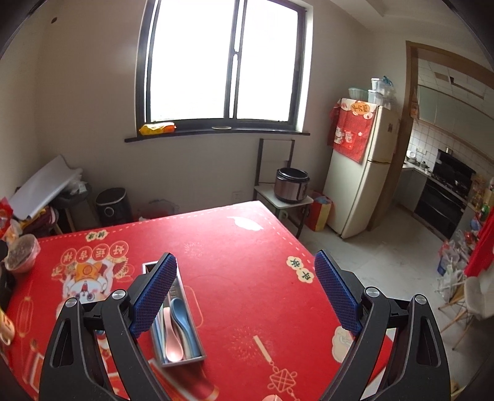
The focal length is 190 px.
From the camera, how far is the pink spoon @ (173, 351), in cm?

28.2 cm.

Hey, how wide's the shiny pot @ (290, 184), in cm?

I'd estimate 25.1 cm.

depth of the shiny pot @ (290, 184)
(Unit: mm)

I'd say 1375 mm.

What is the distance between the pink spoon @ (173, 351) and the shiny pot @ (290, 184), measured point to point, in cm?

About 127.8 cm apart.

